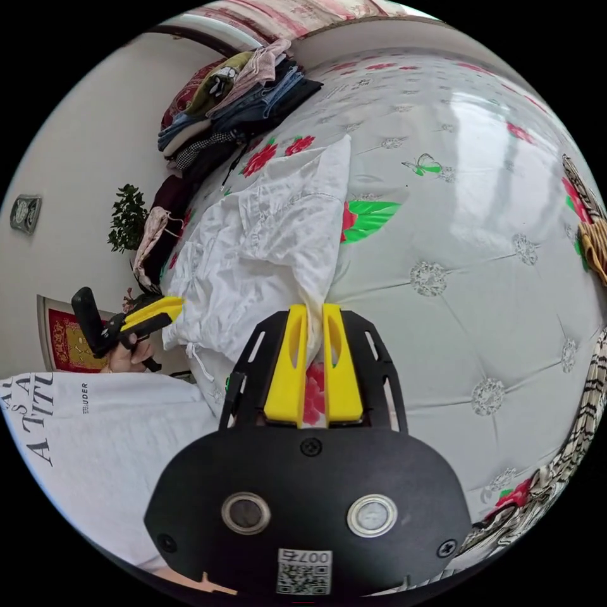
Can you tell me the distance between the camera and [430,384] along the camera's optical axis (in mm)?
165

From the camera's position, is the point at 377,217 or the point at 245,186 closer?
the point at 377,217

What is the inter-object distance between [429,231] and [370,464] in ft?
0.861

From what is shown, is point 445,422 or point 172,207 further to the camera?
point 172,207

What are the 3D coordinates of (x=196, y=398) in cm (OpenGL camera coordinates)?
(-30.6, -24.7, -40.8)

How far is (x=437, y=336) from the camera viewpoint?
0.171 m

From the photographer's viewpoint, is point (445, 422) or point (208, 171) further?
point (208, 171)

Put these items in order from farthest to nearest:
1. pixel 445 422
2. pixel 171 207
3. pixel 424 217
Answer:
pixel 171 207, pixel 424 217, pixel 445 422

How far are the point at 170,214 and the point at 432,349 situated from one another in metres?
1.376

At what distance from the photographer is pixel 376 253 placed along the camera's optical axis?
22.9cm

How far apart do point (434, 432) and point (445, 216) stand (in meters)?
0.280

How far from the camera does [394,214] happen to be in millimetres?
223

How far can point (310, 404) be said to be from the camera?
9.53 inches

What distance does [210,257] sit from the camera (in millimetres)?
406

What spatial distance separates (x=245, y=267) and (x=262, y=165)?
0.468 m

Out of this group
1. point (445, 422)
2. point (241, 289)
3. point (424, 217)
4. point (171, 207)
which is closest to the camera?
point (445, 422)

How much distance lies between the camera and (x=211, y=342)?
13.29 inches

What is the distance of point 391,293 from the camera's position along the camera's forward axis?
209 mm

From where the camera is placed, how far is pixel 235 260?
1.177ft

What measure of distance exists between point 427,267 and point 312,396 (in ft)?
0.779

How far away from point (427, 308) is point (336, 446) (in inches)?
7.84

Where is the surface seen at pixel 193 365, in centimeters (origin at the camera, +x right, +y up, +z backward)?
(-35.0, -17.4, -47.5)

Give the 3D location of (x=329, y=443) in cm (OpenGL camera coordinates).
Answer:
(0.7, -4.0, -4.5)
